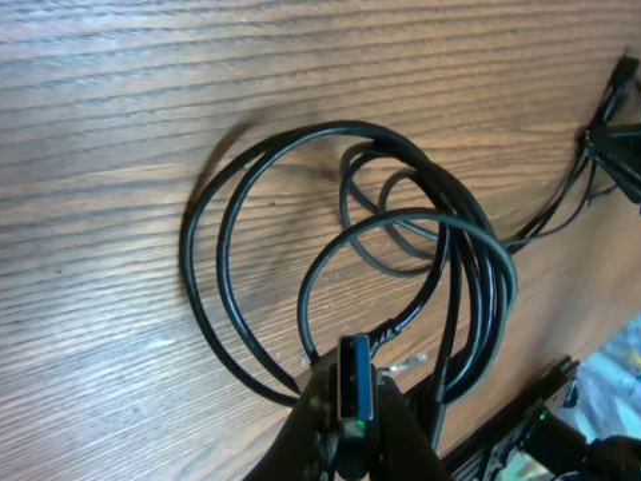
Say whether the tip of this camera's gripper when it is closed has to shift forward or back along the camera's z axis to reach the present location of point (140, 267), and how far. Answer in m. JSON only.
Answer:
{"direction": "forward", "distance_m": 0.093}

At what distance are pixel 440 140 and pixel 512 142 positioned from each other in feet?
0.286

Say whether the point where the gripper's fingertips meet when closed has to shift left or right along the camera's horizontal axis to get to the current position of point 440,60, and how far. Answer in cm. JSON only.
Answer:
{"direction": "right", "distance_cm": 6.0}

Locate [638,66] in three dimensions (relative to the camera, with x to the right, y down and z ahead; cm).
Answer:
(31.6, -17.4, 39.9)

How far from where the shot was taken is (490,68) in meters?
0.272

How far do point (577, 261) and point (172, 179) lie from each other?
0.493 meters

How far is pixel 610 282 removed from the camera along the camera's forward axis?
626 millimetres

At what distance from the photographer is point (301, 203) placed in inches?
8.81

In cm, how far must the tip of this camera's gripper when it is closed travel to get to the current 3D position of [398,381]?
27.2

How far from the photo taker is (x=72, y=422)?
0.648 ft

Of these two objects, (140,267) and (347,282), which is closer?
(140,267)

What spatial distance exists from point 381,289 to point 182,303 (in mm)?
134

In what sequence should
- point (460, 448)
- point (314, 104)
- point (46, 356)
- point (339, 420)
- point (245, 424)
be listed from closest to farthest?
point (339, 420) → point (46, 356) → point (314, 104) → point (245, 424) → point (460, 448)

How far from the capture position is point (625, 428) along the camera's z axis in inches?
39.55

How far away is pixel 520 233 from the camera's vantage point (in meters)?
0.383

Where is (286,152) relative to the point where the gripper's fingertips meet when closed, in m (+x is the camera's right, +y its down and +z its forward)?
(-0.023, -0.073, 0.100)

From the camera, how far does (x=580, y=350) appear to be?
0.663 meters

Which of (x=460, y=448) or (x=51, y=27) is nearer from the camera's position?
(x=51, y=27)

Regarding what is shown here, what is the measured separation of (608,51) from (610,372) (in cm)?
96.1

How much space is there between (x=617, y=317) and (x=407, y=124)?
73.3cm

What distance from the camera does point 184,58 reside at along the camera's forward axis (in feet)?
0.546

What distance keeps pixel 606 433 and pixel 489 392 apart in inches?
32.80

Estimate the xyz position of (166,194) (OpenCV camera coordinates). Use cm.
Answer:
(-6.2, -1.9, 18.3)

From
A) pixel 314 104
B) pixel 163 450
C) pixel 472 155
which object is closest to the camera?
pixel 314 104

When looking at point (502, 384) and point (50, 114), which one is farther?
point (502, 384)

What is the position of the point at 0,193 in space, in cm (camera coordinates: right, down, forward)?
(-10.4, -1.5, 15.1)

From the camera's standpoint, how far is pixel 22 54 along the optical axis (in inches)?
5.53
